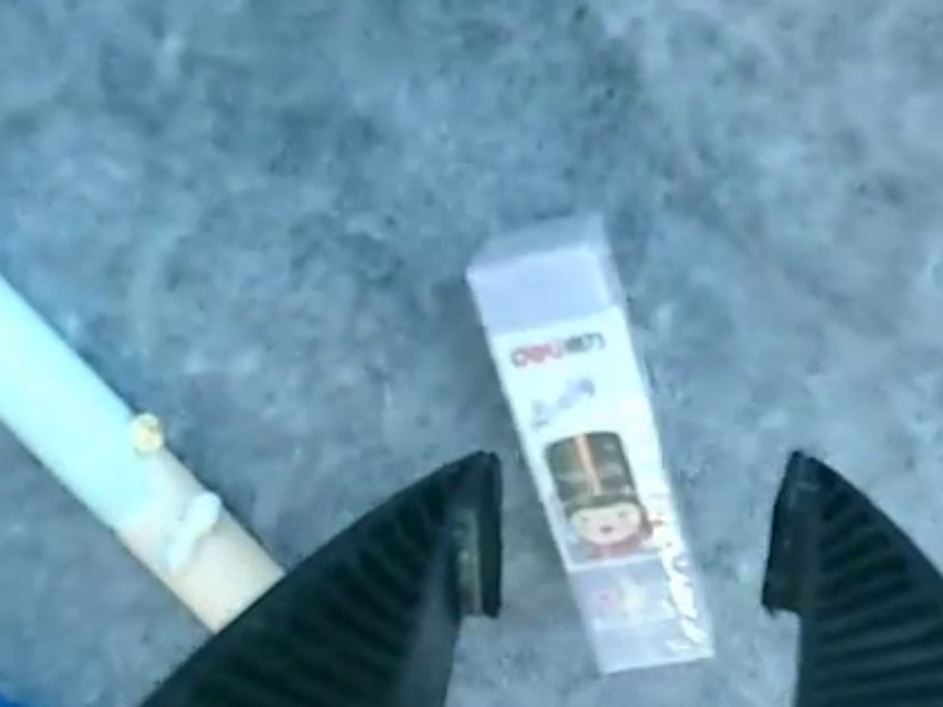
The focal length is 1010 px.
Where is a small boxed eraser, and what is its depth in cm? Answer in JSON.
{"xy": [546, 288], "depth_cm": 11.5}
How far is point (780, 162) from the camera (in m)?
0.12
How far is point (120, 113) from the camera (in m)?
0.12
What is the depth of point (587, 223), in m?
0.12
